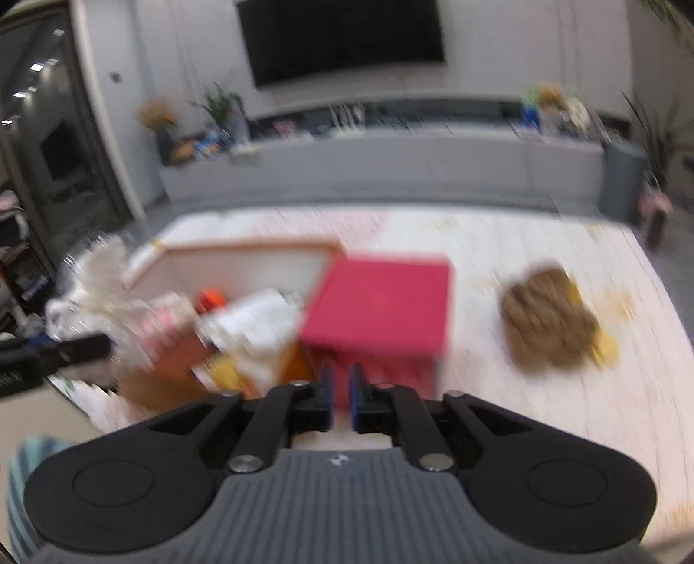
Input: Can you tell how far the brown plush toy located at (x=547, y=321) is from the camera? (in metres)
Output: The brown plush toy located at (x=547, y=321) sits about 0.291 metres away.
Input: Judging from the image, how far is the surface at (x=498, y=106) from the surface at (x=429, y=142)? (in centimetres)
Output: It comes to 50.3 centimetres.
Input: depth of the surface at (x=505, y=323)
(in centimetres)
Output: Somewhere near 32.1 centimetres.
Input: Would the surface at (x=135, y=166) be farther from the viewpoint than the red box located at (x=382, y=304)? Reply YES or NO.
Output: YES.
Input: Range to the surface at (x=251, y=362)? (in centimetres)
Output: 31.8 centimetres from the camera.
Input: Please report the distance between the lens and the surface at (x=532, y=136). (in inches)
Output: Somewhere near 51.3 inches.
